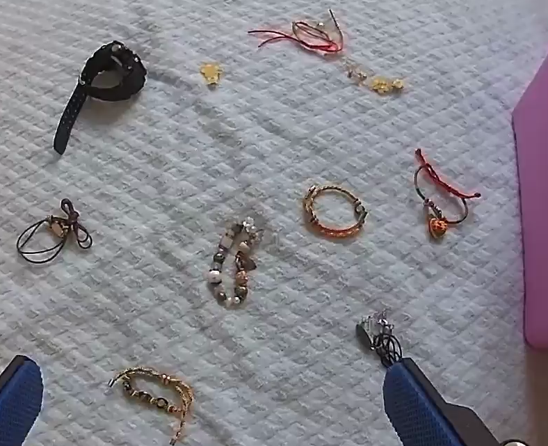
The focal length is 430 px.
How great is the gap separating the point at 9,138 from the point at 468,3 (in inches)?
25.97

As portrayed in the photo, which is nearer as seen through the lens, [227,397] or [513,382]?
[227,397]

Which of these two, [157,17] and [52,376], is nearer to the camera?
[52,376]

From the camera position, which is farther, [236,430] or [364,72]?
[364,72]

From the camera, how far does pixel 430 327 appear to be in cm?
38.0

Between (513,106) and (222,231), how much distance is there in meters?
0.42

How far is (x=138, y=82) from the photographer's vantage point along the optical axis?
42.1 centimetres

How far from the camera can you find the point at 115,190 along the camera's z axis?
39.4 cm

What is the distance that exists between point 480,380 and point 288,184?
274 mm

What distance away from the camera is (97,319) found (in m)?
0.35

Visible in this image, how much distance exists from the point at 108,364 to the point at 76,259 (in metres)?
0.10

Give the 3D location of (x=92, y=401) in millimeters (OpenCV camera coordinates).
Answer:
(-155, 156, 325)

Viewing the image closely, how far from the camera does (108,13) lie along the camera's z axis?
0.47m

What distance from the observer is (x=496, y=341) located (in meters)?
0.38

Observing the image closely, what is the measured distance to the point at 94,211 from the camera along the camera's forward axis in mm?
384

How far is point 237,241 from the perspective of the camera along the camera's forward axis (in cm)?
39.1

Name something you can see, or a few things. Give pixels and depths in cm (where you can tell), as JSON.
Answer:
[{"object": "orange braided bangle", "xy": [334, 211]}, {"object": "beaded bracelet", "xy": [236, 262]}, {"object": "black watch", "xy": [106, 81], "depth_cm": 43.6}, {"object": "gold chain bracelet", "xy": [157, 394]}]

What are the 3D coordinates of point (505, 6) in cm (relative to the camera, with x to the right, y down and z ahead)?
(39.1, -35.1, 56.0)
